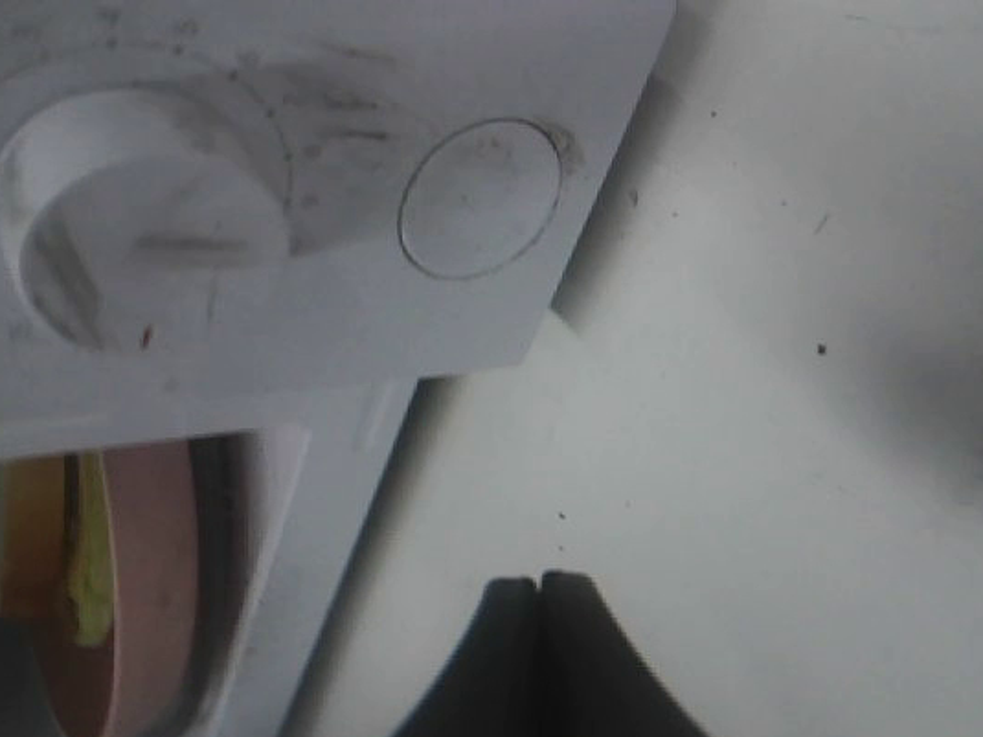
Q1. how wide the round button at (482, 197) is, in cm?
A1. roughly 3.4 centimeters

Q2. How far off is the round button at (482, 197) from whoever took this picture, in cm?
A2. roughly 17.3 centimeters

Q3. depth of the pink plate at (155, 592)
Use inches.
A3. roughly 10.9 inches

